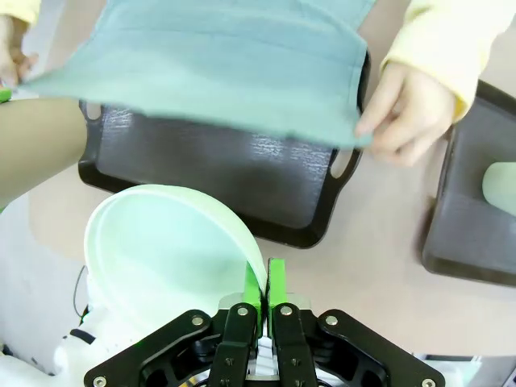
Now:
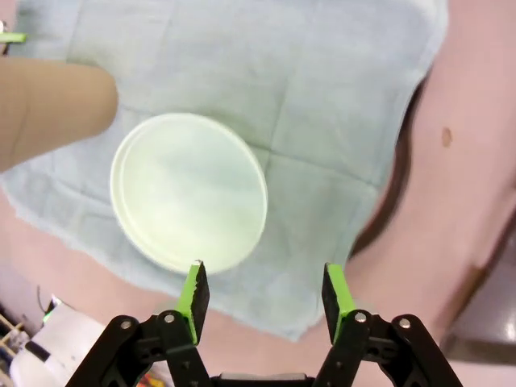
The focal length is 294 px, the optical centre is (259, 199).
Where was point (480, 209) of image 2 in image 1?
[423, 153]
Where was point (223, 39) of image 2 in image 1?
[255, 69]
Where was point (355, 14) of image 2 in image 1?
[326, 49]
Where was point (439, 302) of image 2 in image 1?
[412, 225]
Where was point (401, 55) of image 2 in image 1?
[353, 68]
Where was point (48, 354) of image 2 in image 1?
[94, 338]
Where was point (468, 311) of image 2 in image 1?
[437, 231]
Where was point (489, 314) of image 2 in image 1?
[456, 234]
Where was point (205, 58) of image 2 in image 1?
[245, 80]
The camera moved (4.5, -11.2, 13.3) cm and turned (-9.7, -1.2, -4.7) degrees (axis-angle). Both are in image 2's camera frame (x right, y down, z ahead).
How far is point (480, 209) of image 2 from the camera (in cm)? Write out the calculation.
Match in image 1: (423, 153)
Lens distortion: too large to triangulate
Depth by eye ~ 20.7 cm
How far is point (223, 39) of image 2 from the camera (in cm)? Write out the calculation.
Match in image 1: (255, 69)
Lens distortion: too large to triangulate
Depth by eye ~ 19.5 cm
